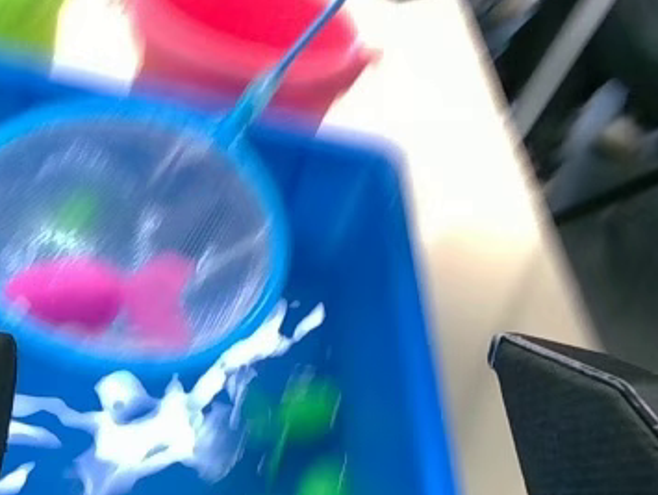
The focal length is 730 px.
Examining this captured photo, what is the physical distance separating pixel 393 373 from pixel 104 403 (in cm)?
9.8

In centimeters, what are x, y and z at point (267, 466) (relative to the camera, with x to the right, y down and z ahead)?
(-2.1, 7.5, 24.4)

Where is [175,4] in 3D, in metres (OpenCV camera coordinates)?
(-0.073, -0.114, 0.347)

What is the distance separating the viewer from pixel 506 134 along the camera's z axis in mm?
550

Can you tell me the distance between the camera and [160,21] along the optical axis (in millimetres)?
293

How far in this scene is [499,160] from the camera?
0.52 meters

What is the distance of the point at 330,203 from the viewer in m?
0.30

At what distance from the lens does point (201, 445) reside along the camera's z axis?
242mm

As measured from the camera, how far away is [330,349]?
11.34 inches

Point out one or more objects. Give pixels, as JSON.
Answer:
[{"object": "net", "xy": [113, 251]}]

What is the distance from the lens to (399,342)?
0.23 metres

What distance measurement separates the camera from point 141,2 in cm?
30.3
